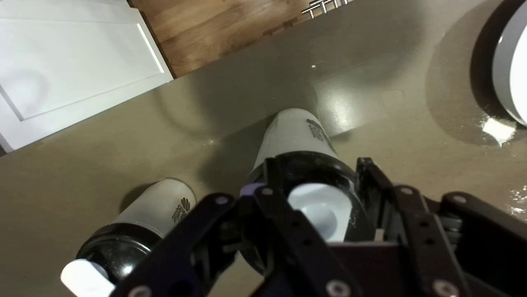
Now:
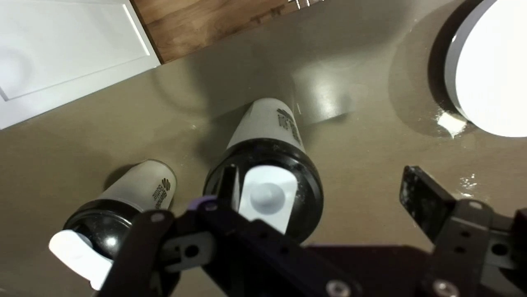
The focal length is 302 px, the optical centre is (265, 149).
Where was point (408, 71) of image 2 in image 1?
[447, 74]
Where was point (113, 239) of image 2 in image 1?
[130, 267]
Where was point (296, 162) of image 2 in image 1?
[341, 176]
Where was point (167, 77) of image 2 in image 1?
[185, 90]
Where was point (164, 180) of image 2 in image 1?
[183, 200]
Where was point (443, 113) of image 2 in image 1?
[488, 118]
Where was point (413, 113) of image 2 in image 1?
[454, 120]
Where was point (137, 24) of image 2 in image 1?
[151, 43]
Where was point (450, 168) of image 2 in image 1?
[497, 180]
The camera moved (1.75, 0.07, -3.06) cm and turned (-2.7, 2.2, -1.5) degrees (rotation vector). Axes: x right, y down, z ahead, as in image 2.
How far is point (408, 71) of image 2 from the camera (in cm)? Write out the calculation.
Match in image 1: (447, 74)
Lens distortion: small
With the camera's turn undone = (447, 74) rotated by (2.7, -2.2, 1.5) degrees = (436, 65)
Parallax in x = 436 - 408 = 28 px
Pixels from centre = 436 - 265 = 171 px
Depth = (focal length * move right - pixels from centre * move ahead) / parallax = (302 * 1.75 - 171 * (-3.06)) / 28 = (528.5 - (-523.26)) / 28 = 1051.76 / 28 = 37.6 cm
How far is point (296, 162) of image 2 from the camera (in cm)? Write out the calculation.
Match in image 1: (341, 176)
Lens distortion: small
With the camera's turn undone = (341, 176) rotated by (2.7, -2.2, 1.5) degrees = (328, 163)
Parallax in x = 328 - 296 = 32 px
Pixels from centre = 328 - 265 = 63 px
Depth = (focal length * move right - pixels from centre * move ahead) / parallax = (302 * 1.75 - 63 * (-3.06)) / 32 = (528.5 - (-192.78)) / 32 = 721.28 / 32 = 22.5 cm
